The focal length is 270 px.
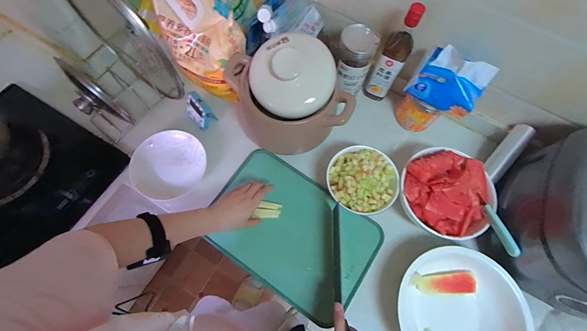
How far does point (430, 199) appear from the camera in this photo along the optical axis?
54.5 cm

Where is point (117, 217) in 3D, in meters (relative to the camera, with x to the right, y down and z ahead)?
(-0.405, 0.120, 0.631)

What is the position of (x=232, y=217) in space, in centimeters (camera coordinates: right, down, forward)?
(-11.8, 10.0, 52.8)

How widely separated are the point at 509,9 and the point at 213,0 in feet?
1.810

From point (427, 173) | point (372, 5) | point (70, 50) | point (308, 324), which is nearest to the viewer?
point (427, 173)

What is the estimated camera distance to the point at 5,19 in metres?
0.749

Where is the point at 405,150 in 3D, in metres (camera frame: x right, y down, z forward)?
(0.310, -0.040, 0.762)

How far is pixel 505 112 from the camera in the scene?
2.163 ft

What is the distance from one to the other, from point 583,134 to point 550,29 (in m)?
0.203

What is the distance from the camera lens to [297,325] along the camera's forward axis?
26.06 inches

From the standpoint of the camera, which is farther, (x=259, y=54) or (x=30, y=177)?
(x=30, y=177)

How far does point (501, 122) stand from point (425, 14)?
1.102ft

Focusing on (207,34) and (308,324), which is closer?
(207,34)

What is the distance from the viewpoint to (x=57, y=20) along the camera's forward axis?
0.591m

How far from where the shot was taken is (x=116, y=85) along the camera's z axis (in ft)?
2.347

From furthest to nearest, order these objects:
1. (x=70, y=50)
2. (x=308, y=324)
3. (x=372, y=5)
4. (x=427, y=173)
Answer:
(x=308, y=324) → (x=70, y=50) → (x=372, y=5) → (x=427, y=173)

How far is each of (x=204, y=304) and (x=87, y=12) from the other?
766 millimetres

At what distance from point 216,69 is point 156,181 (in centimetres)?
29.6

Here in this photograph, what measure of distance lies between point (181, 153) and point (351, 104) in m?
0.412

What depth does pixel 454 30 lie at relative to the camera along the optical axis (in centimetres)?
55.5

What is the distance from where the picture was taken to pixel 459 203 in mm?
534

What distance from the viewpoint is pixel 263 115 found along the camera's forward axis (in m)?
0.639

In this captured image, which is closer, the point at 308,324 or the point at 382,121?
the point at 382,121
